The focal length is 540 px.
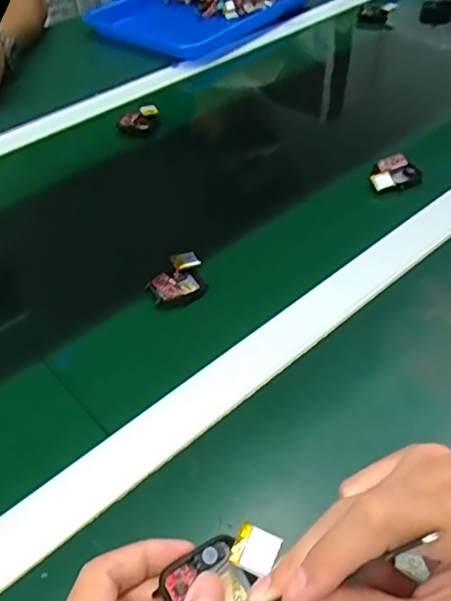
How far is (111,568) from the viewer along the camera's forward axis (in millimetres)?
229

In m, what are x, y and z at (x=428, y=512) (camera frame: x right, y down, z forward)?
(0.074, 0.078, 0.198)

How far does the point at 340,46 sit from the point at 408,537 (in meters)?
1.863

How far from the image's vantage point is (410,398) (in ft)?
1.284

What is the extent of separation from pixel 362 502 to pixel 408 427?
0.196 metres

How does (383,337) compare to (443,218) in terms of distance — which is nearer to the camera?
(383,337)

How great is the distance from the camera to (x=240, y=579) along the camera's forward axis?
0.256 m

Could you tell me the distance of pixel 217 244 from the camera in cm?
189.9

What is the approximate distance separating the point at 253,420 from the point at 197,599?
0.153 metres

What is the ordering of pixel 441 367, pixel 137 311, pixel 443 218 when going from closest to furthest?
1. pixel 441 367
2. pixel 137 311
3. pixel 443 218

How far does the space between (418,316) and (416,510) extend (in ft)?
0.894

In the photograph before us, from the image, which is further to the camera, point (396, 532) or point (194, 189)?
point (194, 189)

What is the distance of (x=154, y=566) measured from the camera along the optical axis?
0.801 ft

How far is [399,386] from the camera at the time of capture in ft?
1.298

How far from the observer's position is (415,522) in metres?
0.195

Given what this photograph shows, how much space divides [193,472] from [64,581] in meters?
0.099

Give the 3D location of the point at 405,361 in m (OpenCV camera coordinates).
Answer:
(0.135, 0.047, 0.411)

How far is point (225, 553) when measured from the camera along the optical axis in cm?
25.7

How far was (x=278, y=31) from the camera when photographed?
0.911m

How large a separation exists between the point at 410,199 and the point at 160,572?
44.8cm

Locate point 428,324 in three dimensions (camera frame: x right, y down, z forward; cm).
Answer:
(16.2, 2.0, 44.1)

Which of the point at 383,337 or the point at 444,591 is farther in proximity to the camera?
the point at 383,337

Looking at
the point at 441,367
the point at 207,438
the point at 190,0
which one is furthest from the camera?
the point at 190,0
